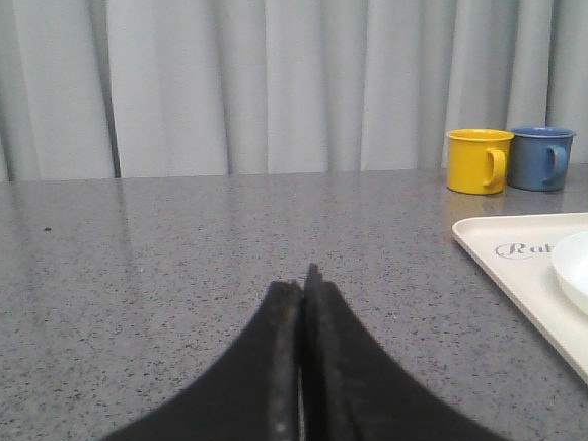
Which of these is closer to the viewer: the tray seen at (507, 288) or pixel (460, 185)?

tray seen at (507, 288)

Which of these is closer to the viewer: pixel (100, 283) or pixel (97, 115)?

pixel (100, 283)

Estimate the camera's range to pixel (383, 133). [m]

0.700

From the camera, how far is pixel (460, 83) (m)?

0.673

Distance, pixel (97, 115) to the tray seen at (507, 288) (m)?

0.574

